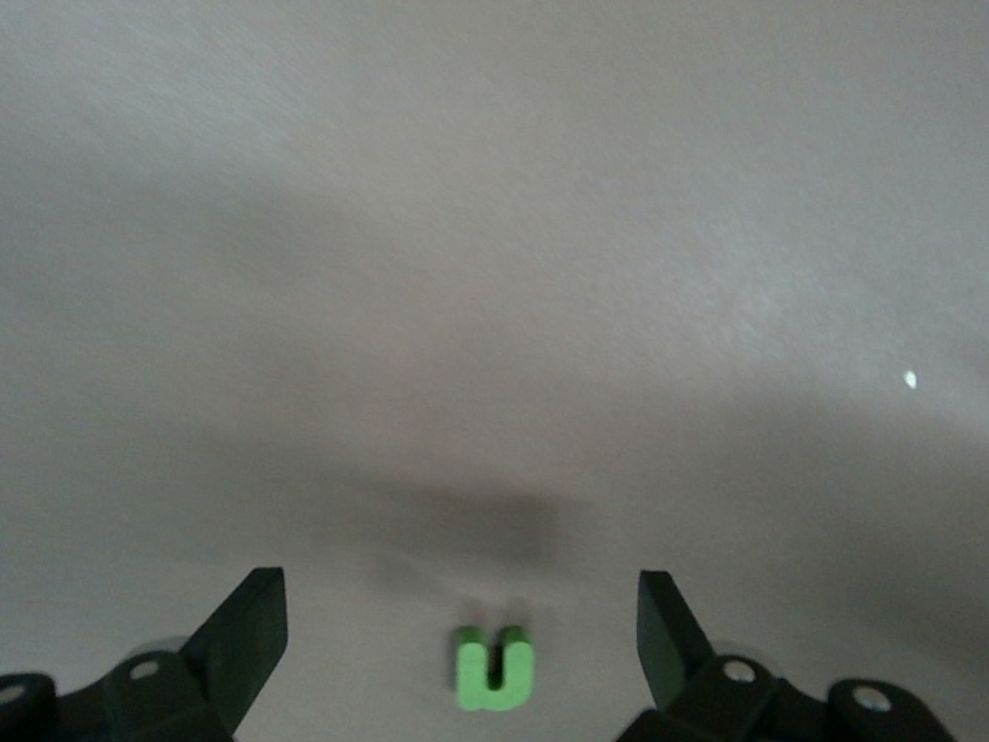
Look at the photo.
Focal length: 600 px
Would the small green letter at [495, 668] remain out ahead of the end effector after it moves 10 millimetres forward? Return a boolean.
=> true
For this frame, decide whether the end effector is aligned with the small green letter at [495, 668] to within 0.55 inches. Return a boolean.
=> false
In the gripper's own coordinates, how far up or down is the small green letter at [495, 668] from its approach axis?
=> 31 millimetres down
